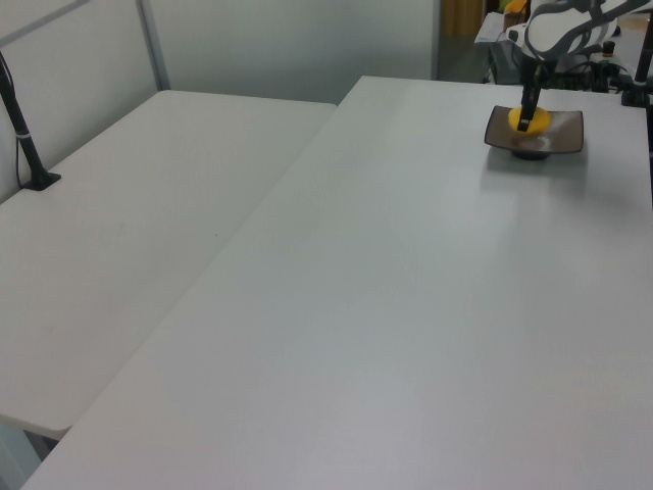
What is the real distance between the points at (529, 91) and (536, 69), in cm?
4.9
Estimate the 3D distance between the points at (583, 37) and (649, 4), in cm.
15.1
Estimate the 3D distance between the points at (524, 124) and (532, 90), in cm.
8.3
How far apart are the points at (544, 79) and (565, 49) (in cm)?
18.8
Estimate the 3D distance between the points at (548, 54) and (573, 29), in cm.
7.2
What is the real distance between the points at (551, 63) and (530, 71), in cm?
4.5
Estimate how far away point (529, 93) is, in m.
1.358
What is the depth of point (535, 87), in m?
1.347
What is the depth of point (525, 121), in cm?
140.4
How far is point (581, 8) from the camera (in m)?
1.078
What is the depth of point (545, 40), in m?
1.146
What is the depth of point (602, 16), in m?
1.055
